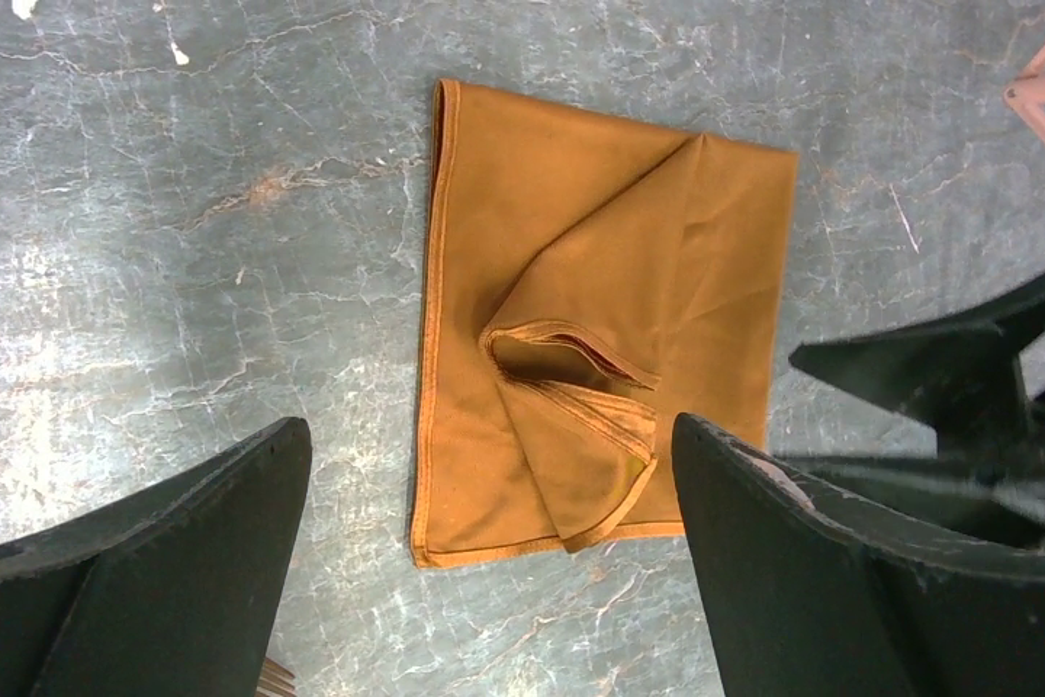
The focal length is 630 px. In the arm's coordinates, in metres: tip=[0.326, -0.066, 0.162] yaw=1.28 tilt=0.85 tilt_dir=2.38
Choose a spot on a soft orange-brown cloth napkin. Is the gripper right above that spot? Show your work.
Soft orange-brown cloth napkin: pixel (611, 218)
Spot straight below the gripper: (334, 349)
Gap right in the picture ~ 0.152 m
Gap up in the picture ~ 0.061 m
Picture right, in the arm's axes = (cos(yaw), sin(yaw)) = (cos(1.28), sin(1.28)) = (0.287, 0.958)
Picture up, in the arm's axes = (-sin(yaw), cos(yaw)) = (-0.958, 0.287)
Move = gap right * picture right + gap up * picture up = 0.152 * (0.287, 0.958) + 0.061 * (-0.958, 0.287) = (-0.015, 0.163) m
Target = tip + move = (0.326, -0.066) + (-0.015, 0.163) = (0.311, 0.097) m
Distance to move = sqrt((-0.015)**2 + 0.163**2) = 0.164 m
Lined up (within 0.02 m)? 0.164 >= 0.02, so no
